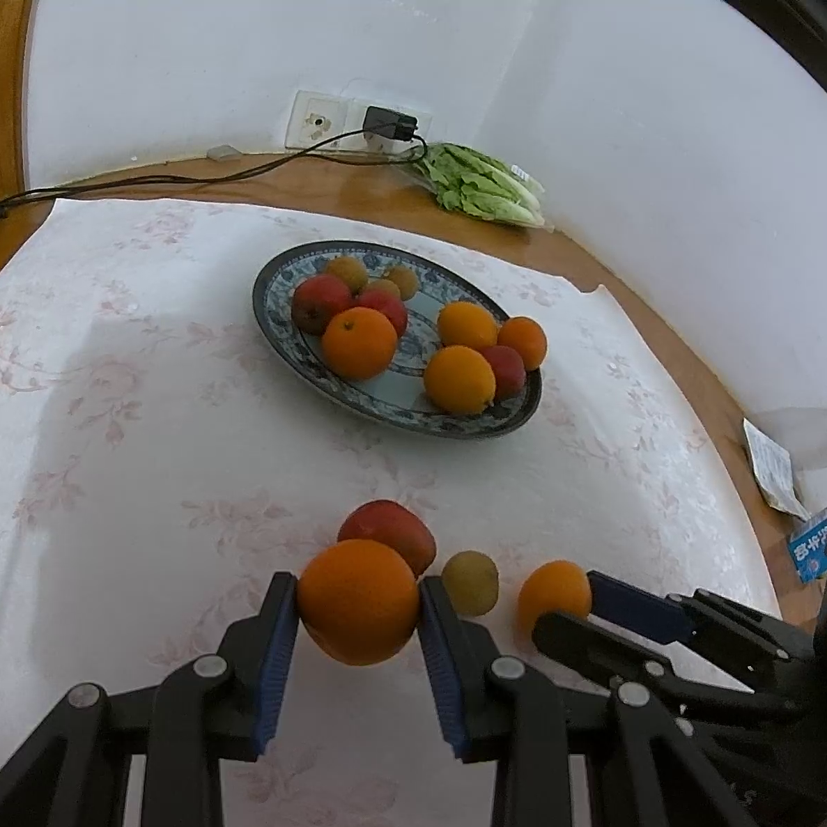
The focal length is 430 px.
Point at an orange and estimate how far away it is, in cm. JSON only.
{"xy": [357, 592], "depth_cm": 10.3}
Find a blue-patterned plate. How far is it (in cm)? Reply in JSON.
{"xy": [392, 398], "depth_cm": 21.0}
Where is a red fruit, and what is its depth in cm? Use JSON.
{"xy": [322, 297], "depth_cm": 19.9}
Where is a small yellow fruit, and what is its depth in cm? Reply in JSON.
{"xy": [469, 577], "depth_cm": 14.9}
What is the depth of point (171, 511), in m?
0.149
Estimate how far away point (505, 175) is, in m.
0.447
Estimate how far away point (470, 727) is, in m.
0.066
